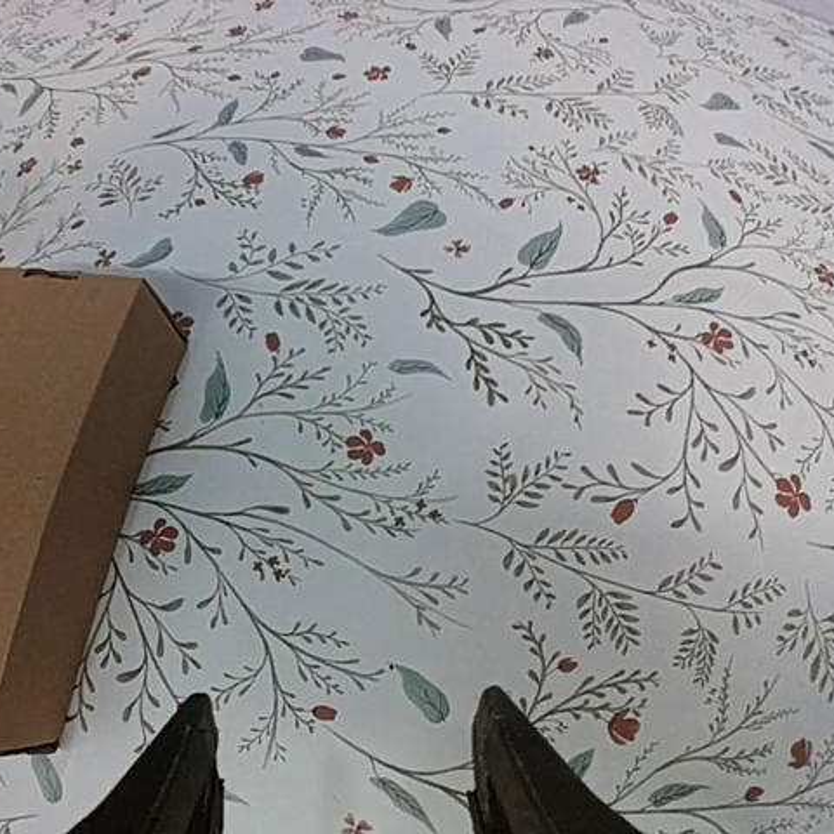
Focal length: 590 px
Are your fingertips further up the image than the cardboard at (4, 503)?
no
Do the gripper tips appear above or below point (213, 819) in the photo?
above
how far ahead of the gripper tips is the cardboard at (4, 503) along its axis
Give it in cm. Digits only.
9.0
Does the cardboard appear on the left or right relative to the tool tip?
left
